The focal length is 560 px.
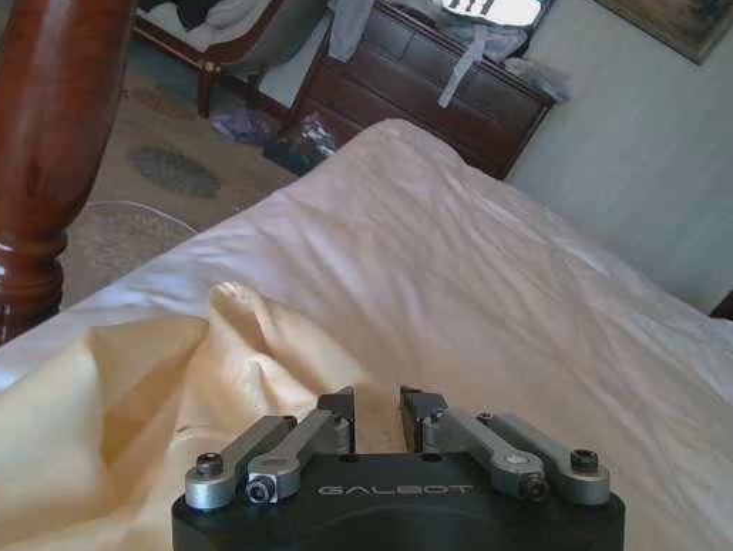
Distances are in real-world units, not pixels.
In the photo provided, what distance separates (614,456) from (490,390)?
0.135 metres

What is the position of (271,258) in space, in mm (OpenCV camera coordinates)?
(-87, -16, 511)

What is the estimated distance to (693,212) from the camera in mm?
3296

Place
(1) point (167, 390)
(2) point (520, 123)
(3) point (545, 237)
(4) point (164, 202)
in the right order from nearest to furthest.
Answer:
1. (1) point (167, 390)
2. (3) point (545, 237)
3. (4) point (164, 202)
4. (2) point (520, 123)

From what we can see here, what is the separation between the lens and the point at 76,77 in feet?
1.429

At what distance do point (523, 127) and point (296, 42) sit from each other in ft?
4.300

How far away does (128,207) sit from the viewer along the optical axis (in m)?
1.730

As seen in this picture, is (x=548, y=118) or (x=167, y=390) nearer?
(x=167, y=390)

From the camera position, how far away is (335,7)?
2711 millimetres

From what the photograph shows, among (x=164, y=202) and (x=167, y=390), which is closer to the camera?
(x=167, y=390)

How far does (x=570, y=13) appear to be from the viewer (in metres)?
3.037

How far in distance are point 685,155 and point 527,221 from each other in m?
2.493

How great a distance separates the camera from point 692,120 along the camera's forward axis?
3130 millimetres

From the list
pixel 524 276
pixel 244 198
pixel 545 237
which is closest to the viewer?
pixel 524 276

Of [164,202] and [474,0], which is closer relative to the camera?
[164,202]

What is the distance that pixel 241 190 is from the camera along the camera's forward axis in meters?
2.285

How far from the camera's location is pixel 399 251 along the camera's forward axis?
661mm

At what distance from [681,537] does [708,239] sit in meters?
3.376

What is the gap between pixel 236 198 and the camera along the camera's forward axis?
2.194 metres

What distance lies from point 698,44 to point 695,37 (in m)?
0.041

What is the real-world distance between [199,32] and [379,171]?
6.936 ft

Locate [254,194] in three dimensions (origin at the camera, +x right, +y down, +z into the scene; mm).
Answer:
(-466, -337, 2315)

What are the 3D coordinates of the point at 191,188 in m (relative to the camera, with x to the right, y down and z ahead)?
(-0.649, -0.323, 2.060)
